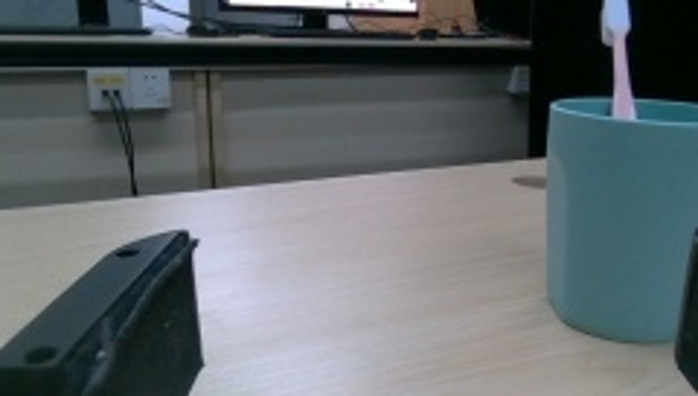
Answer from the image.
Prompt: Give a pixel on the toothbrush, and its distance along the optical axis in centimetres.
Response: <618, 50>, 33.5 cm

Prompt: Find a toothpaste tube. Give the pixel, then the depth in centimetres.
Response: not visible

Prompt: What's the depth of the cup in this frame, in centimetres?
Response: 25.7

